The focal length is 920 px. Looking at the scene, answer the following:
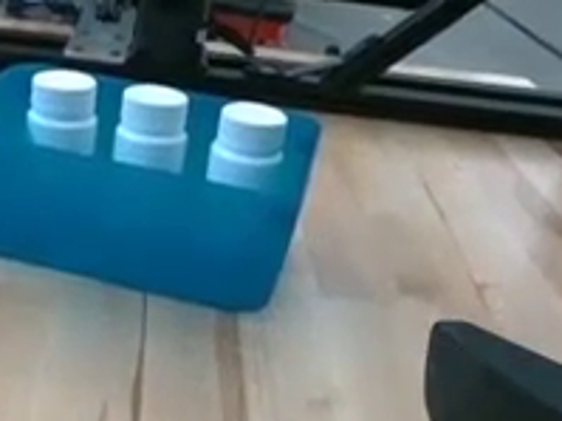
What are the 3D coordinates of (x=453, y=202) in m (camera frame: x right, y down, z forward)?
(0.112, -0.006, 0.648)

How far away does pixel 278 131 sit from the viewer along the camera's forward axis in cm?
49.3

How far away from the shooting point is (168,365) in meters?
0.425

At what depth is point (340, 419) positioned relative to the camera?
0.416 meters

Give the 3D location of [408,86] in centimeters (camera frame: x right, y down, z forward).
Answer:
(10.6, -10.9, 83.1)

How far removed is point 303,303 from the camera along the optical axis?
0.496 m

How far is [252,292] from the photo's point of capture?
1.509ft

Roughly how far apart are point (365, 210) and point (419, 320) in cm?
12.4

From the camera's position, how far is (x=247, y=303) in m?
0.466

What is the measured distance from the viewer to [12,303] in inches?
17.43

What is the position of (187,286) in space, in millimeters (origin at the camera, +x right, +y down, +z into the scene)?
(-48, 38, 461)

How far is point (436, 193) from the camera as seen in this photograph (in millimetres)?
658

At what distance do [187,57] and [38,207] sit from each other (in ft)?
1.181

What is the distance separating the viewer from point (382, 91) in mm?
818

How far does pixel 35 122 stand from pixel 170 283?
4.80 inches

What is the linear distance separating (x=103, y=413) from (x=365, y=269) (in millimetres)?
209

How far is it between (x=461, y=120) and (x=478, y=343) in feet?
2.375
